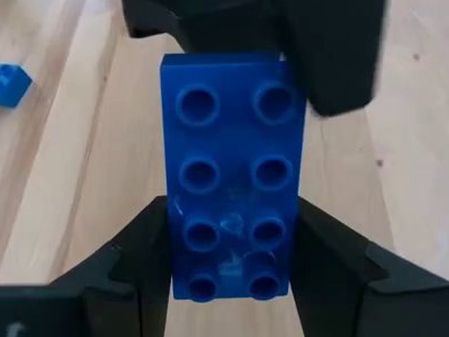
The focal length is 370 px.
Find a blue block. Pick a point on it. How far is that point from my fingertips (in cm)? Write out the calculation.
Where the fingertips would meet: at (221, 211), depth ≈ 10.9 cm
Blue block: at (233, 102), depth ≈ 7.8 cm
Ahead = object depth − fingertip depth = 7.8 − 10.9 = -3.1 cm
Right of the fingertips ≈ -0.1 cm
Down from the fingertips ≈ -2.9 cm
Total distance = √(ahead² + right² + down²) = √((-3.1)² + (-0.1)² + (-2.9)²) = 4.2 cm
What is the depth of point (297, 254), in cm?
8.5
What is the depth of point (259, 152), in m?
0.081
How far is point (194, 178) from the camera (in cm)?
8.5
